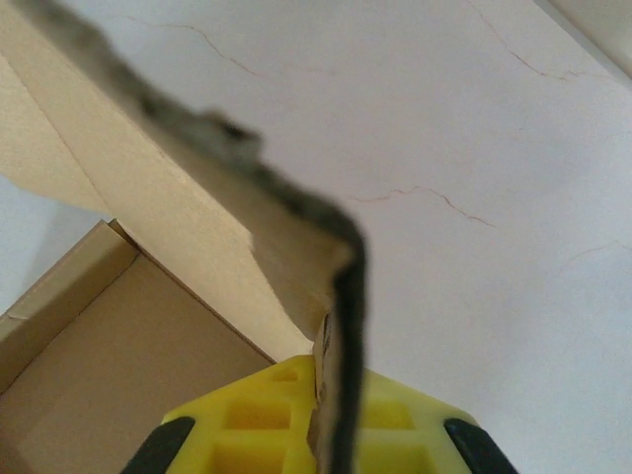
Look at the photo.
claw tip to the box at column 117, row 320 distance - 21.9 cm
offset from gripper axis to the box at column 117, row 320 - left by 13.8 cm; down by 9.7 cm
